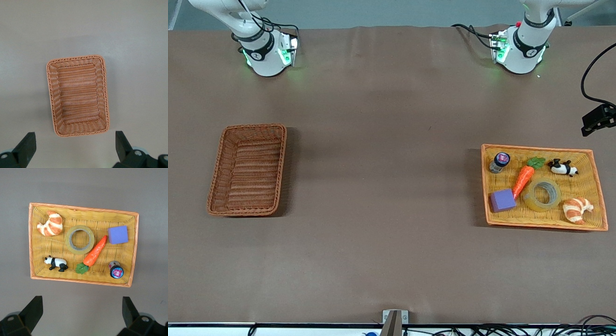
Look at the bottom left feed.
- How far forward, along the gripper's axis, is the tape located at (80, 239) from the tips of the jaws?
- ~16.0 inches
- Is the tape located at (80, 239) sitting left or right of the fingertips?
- Left
